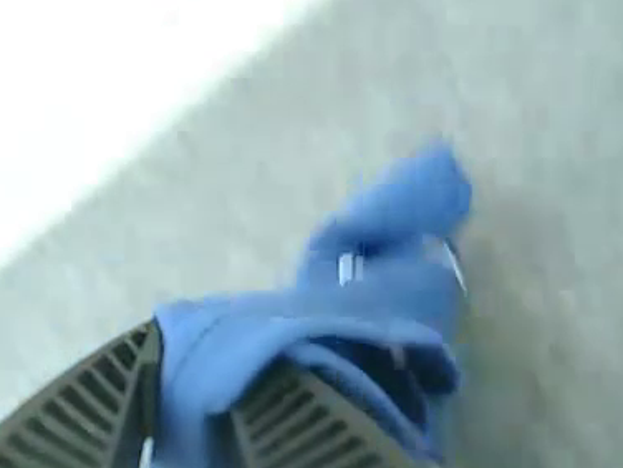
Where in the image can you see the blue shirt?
[380,294]

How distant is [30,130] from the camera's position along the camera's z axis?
474 mm

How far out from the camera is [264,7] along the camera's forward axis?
49.2 cm

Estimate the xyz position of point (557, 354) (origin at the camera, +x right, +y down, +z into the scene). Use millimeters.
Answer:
(114, 56, 377)

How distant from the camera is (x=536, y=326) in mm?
383

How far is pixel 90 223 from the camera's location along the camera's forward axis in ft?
1.48

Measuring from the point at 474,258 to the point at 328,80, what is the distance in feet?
0.46

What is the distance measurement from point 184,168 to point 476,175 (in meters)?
0.17

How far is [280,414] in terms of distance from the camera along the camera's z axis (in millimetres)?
107

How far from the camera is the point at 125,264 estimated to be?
43.4 centimetres

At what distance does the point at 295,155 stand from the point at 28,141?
17.7 centimetres

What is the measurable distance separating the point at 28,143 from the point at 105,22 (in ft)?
0.31

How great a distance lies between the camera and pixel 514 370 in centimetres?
37.7

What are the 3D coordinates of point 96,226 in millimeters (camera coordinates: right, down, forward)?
(-131, -4, 450)

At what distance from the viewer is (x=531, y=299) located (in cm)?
38.8
